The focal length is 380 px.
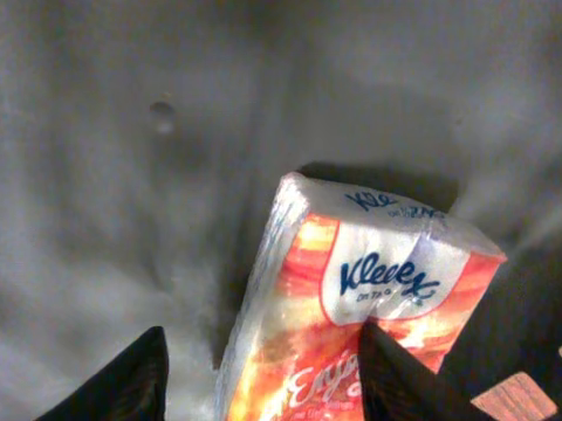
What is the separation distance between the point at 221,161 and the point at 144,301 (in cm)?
4.5

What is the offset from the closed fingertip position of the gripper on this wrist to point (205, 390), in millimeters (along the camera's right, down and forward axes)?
(-19, 23, 24)

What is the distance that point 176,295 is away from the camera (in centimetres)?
10.3

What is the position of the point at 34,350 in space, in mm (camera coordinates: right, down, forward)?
(-70, 40, 104)

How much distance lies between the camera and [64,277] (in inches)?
3.78

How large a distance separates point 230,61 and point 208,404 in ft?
0.341

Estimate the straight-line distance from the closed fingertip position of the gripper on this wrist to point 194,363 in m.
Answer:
0.031

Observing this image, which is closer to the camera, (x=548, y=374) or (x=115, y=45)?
(x=115, y=45)

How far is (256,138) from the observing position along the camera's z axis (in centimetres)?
8.9

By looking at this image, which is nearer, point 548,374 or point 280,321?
point 280,321

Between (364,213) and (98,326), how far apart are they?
0.260 ft

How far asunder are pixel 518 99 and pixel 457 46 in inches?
0.87

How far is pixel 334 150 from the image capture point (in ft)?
0.304

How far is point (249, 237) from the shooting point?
0.099 meters

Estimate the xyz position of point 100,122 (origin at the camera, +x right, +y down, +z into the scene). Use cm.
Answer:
(-4.0, -1.9, 8.2)

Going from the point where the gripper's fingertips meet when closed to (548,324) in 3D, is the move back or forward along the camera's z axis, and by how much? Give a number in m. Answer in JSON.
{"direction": "forward", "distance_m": 0.018}

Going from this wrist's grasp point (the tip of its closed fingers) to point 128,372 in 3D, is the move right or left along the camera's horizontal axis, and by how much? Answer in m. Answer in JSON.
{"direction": "left", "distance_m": 0.023}

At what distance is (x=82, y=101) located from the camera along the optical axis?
8.0 centimetres

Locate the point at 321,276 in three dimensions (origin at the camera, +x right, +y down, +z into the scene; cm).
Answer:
(0.8, 1.3, 7.6)

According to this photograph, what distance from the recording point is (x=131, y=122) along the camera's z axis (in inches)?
3.26

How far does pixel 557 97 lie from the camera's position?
0.096 m

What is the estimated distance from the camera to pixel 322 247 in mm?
74

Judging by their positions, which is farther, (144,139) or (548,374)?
(548,374)

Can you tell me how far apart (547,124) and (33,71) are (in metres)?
0.121

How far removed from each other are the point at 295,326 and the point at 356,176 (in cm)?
4.0
